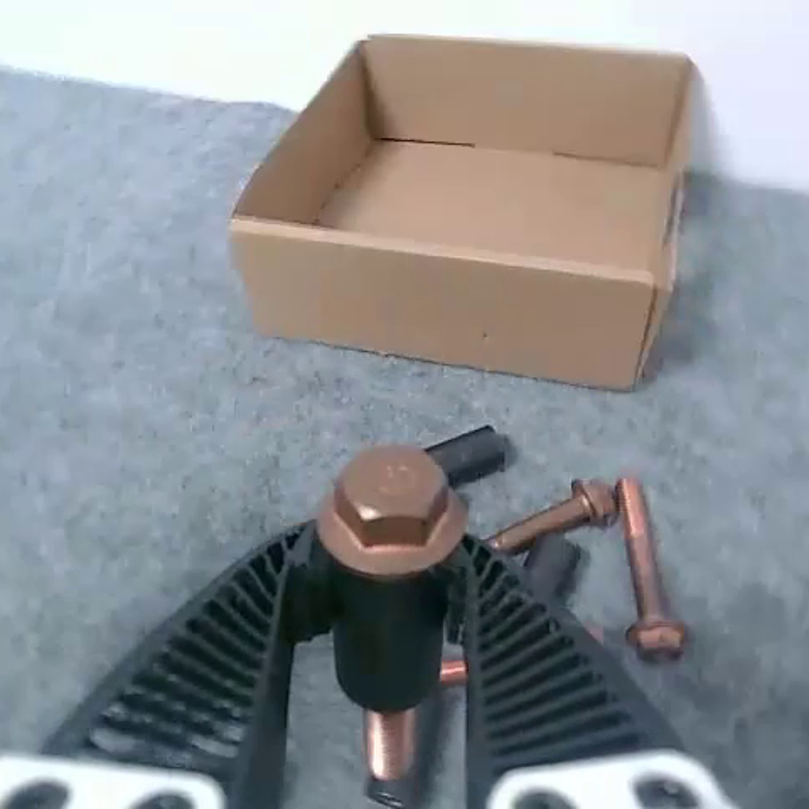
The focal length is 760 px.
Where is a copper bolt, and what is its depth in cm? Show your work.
Location: (592, 504)
Opposite edges: (503, 529), (613, 496)
Size in the image = √((613 - 503)² + (529 - 496)²) = 115 px
Actual size ≈ 4.5 cm
Depth = focal length × actual size / size in the image = 760 × 4.5 / 115 = 29.7 cm
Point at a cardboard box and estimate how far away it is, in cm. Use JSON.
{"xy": [469, 203], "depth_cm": 43.8}
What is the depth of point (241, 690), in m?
0.089
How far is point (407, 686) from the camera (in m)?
0.133
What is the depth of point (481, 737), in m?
0.085
